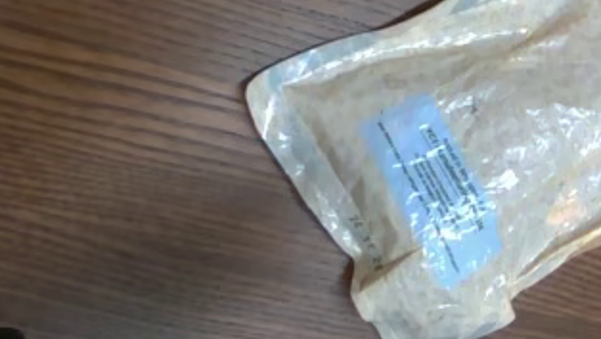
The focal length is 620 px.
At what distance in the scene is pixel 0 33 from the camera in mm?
250

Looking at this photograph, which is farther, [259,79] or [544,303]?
[544,303]

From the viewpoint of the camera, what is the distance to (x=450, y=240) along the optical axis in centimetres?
25.2

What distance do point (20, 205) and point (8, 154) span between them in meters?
0.021

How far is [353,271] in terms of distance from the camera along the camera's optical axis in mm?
280

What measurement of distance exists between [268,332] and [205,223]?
0.184 feet

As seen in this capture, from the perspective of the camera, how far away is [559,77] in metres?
0.260

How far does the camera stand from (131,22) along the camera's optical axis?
0.257 metres

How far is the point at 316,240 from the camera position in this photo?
277 millimetres

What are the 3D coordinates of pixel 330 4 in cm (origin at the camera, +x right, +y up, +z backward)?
(1.3, 7.2, -26.8)

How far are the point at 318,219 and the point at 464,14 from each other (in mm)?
109

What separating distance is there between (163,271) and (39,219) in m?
0.054

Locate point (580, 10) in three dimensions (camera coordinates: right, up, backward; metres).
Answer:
(0.126, 0.071, -0.268)

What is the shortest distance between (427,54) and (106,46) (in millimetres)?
134

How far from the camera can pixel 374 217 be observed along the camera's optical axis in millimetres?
257

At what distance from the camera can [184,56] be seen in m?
0.261

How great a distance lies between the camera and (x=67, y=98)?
0.256 m

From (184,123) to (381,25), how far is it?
0.314ft

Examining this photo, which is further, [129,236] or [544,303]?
[544,303]

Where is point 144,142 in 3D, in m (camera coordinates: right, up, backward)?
(-0.064, 0.011, -0.262)

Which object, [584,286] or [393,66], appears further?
[584,286]
